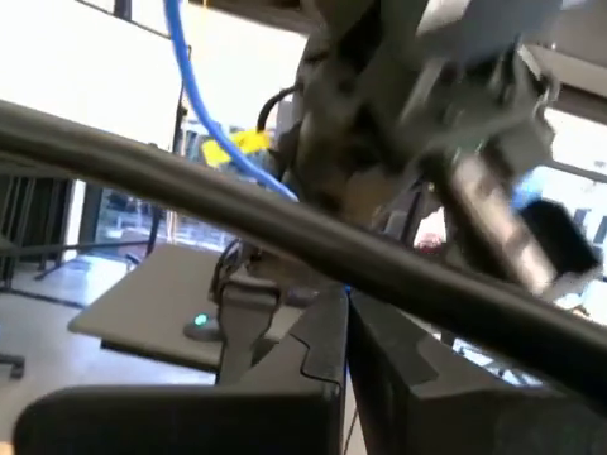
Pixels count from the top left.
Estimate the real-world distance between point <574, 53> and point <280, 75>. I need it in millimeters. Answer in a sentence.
The segment joining point <574, 53> and point <280, 75> has a length of 2210 millimeters.
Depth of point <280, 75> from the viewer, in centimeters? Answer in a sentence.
The z-distance from the camera to point <280, 75> is 295.9 centimeters.
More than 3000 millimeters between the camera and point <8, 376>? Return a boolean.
False
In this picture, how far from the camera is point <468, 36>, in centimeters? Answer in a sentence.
In this image, the depth of point <468, 36> is roughly 11.5 centimeters.
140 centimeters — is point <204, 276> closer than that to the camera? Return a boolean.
True
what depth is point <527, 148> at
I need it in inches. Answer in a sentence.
The range from the camera to point <527, 148> is 5.5 inches.
